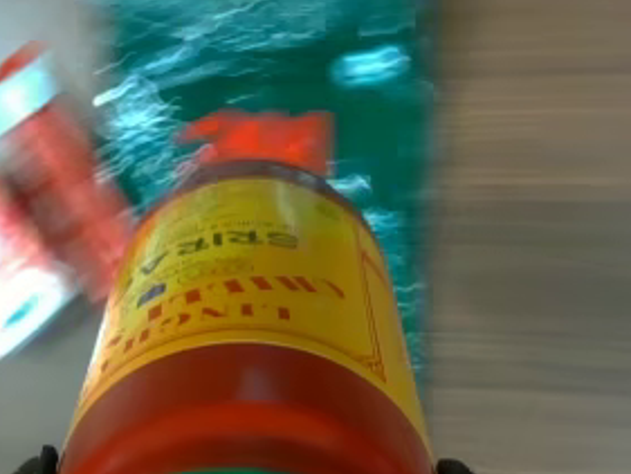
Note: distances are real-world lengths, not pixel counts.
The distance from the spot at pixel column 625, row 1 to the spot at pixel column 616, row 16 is 0.7 cm.
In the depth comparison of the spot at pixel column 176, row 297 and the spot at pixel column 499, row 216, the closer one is the spot at pixel column 176, row 297.
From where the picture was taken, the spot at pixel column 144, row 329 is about 9.6 cm away.
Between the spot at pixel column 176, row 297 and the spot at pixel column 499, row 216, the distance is 24.1 cm.
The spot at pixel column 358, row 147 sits 30.7 cm from the camera.
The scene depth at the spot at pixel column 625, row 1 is 30.8 cm.
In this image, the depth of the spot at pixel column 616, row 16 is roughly 30.9 cm.
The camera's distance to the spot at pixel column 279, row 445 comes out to 7.6 cm.
